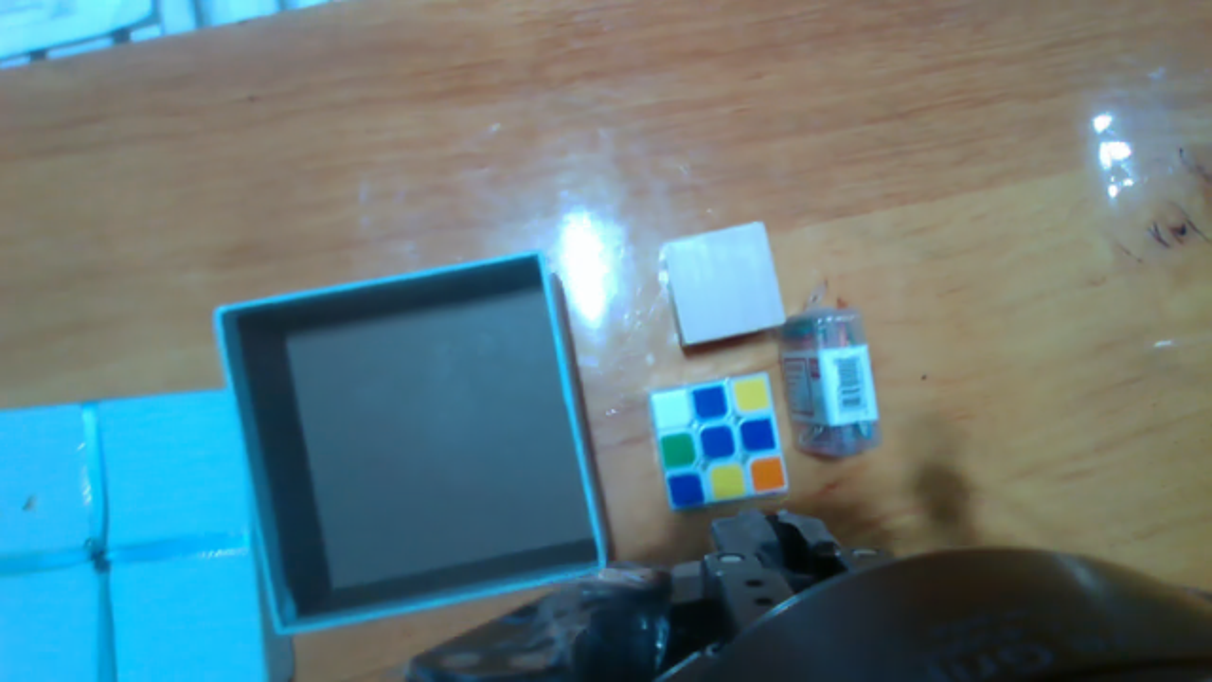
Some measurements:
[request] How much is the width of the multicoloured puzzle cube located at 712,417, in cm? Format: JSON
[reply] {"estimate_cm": 5.4}
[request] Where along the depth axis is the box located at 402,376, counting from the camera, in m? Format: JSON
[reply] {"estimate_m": 0.444}
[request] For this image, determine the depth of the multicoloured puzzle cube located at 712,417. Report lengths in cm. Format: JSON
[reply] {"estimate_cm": 38.9}
